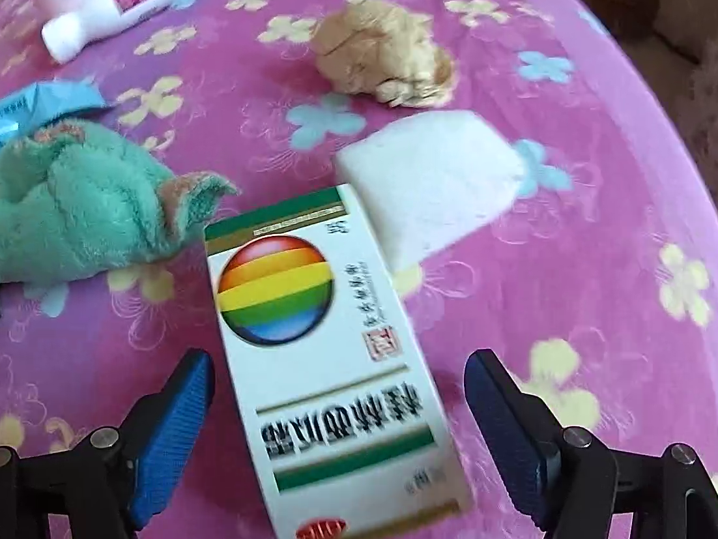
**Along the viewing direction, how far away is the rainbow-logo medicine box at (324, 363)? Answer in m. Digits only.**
0.100

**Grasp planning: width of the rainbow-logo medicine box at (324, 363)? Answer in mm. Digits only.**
50

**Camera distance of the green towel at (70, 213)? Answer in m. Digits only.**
0.114

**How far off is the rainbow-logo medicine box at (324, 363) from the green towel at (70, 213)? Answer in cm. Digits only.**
9.7

